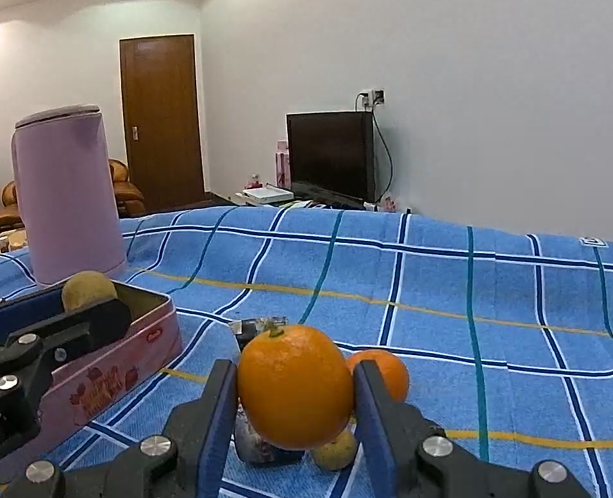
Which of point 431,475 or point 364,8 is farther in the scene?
point 364,8

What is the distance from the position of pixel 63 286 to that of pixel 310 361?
121mm

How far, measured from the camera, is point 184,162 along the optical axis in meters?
4.419

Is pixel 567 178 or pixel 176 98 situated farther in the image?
pixel 176 98

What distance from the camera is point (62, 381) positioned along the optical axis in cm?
20.5

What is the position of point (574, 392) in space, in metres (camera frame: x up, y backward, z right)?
(-0.102, -0.226, 0.198)

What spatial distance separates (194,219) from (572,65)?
1290mm

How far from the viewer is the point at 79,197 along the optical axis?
420mm

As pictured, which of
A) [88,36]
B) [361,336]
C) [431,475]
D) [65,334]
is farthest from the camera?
[88,36]

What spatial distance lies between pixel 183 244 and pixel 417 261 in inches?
11.61

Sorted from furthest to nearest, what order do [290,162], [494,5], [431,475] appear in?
1. [290,162]
2. [494,5]
3. [431,475]

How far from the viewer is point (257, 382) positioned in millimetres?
107

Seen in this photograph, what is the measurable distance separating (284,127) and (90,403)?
2710mm

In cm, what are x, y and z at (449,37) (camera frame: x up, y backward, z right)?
(89.3, -140.7, 60.5)

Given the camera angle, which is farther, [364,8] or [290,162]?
[290,162]

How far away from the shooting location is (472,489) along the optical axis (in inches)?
2.38

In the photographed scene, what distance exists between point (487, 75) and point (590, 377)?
1406 millimetres

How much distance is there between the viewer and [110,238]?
0.469 metres

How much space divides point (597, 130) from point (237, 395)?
4.508ft

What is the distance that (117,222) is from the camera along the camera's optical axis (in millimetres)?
489

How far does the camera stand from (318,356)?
110mm

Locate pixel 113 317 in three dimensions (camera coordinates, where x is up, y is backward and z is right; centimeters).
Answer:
(-2.7, -14.2, -7.7)

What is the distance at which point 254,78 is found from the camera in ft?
9.953
